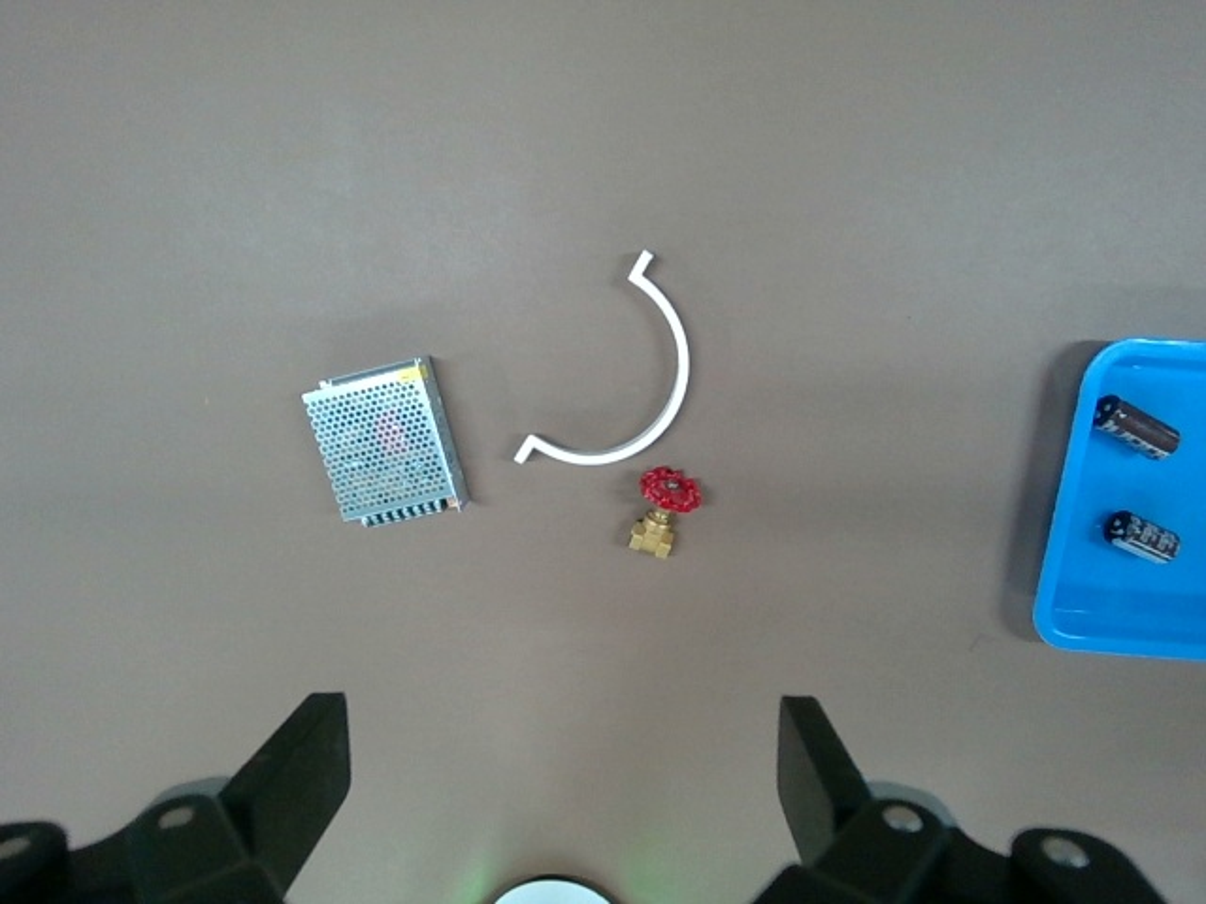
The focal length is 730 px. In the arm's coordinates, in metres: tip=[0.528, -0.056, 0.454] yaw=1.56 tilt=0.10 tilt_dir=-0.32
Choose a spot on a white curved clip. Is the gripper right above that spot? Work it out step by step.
White curved clip: pixel (647, 437)
Spot straight below the gripper: (612, 436)
Error right in the image ~ 0.028 m
Error up in the image ~ 0.001 m
Image right, in the arm's axes = (cos(yaw), sin(yaw)) = (cos(1.56), sin(1.56)) = (0.011, 1.000)
Image up, in the arm's axes = (-sin(yaw), cos(yaw)) = (-1.000, 0.011)
Move = error right * image right + error up * image up = 0.028 * (0.011, 1.000) + 0.001 * (-1.000, 0.011) = (-0.001, 0.028) m
New position = tip + move = (0.528, -0.056) + (-0.001, 0.028) = (0.527, -0.028) m
Distance to move = sqrt((-0.001)**2 + 0.028**2) = 0.028 m
Lined up (within 0.02 m)? 0.028 >= 0.02, so no
